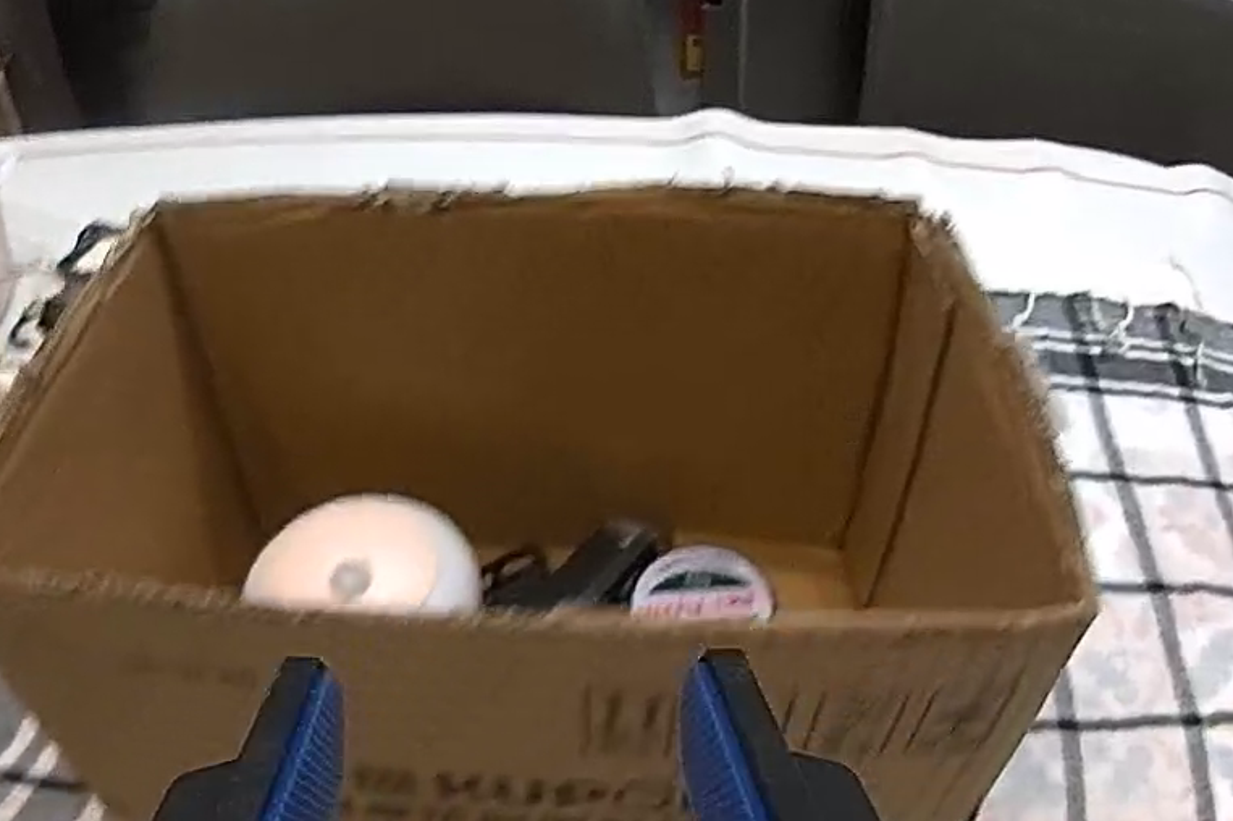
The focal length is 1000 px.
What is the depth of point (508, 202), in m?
0.271
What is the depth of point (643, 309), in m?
0.288
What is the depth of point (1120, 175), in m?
0.549
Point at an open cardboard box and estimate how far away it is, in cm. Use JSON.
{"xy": [506, 734], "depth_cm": 18.5}
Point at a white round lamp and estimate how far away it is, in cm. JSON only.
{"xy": [359, 559], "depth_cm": 27.6}
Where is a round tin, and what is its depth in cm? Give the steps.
Position in the image: (703, 589)
Endpoints: (635, 578), (769, 585)
Apparent size = √((769 - 635)² + (585 - 578)²) = 134 px
True size ≈ 4.3 cm
Distance = focal length · true size / apparent size = 1000 · 4.3 / 134 = 32.1 cm
